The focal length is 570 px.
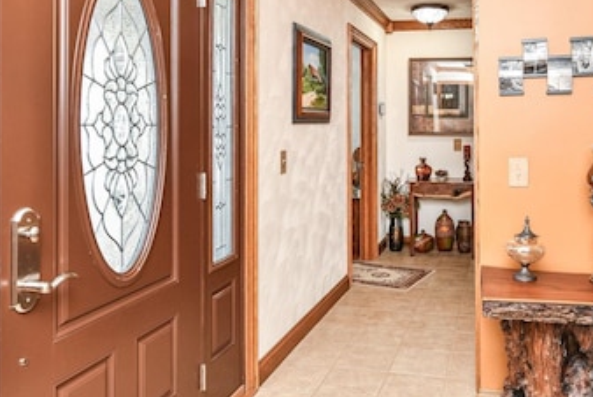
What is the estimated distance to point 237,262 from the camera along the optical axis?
9.50ft

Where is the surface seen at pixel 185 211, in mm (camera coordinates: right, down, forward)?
(-435, 43, 2373)

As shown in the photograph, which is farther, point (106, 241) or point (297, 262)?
point (297, 262)

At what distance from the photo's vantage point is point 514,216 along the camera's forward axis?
2.62m

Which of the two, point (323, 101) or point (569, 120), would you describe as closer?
point (569, 120)

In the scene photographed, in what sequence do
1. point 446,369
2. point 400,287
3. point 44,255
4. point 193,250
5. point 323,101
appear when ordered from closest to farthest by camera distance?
1. point 44,255
2. point 193,250
3. point 446,369
4. point 323,101
5. point 400,287

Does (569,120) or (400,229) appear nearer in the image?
(569,120)

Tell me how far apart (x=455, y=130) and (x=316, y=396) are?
379cm

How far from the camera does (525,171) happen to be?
2.57 meters

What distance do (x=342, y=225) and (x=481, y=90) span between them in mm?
2239

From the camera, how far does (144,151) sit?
2.12 m

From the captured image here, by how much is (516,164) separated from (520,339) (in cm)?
78

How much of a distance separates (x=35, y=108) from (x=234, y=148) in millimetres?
1229

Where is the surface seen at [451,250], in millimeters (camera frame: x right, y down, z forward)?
(1677, 548, 6057)

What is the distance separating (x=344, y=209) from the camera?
4.66 metres

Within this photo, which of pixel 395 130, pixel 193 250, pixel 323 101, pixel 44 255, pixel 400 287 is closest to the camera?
pixel 44 255

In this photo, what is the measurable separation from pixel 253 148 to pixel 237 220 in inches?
14.4

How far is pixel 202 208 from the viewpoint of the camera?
2.51m

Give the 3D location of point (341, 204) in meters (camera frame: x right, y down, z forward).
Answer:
(0.37, 0.04, 4.56)

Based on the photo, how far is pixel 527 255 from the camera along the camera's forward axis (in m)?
2.37

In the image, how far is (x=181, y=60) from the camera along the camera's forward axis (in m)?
2.26

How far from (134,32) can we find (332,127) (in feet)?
7.92

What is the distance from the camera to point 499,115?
258 cm
